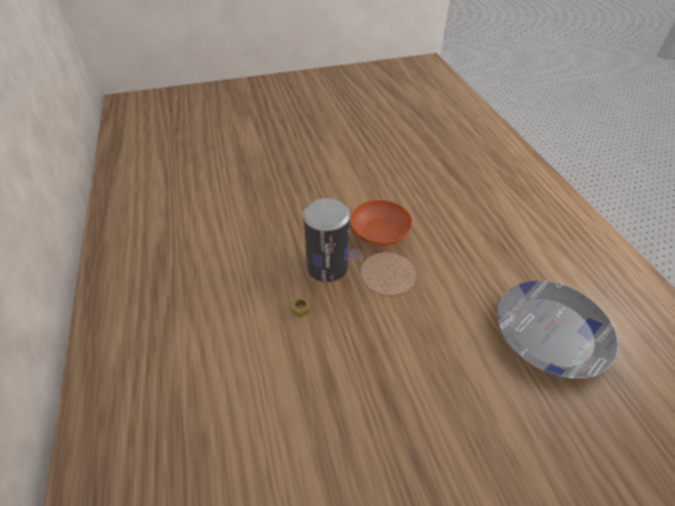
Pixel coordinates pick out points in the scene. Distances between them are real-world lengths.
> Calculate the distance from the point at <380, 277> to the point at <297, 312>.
145 millimeters
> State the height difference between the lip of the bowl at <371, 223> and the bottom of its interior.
25 millimeters
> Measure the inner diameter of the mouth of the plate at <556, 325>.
157 millimeters
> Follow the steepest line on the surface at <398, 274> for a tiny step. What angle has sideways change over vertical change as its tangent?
90°
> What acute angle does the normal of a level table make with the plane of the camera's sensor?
48°
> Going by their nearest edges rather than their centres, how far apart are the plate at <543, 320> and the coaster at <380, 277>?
126 millimeters
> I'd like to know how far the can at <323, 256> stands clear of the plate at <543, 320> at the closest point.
230 millimeters
